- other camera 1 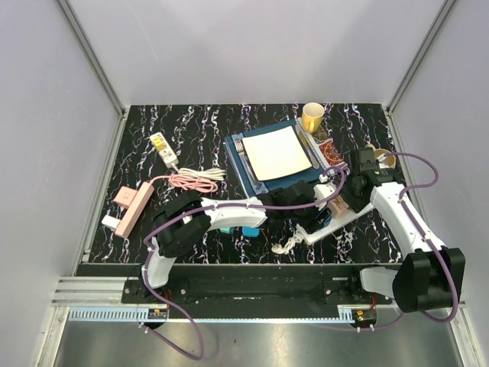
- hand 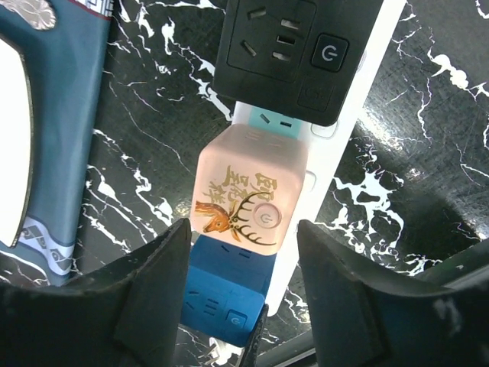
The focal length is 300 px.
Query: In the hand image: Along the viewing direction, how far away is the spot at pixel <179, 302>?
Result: 4.9 in
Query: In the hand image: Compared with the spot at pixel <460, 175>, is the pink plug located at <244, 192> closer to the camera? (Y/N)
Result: Y
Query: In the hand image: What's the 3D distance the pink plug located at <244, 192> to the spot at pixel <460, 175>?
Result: 6.7 in
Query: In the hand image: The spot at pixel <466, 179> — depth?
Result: 8.6 in
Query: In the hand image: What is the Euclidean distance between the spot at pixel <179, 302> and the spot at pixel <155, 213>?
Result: 7.1 in
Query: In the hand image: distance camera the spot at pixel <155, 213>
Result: 11.5 in
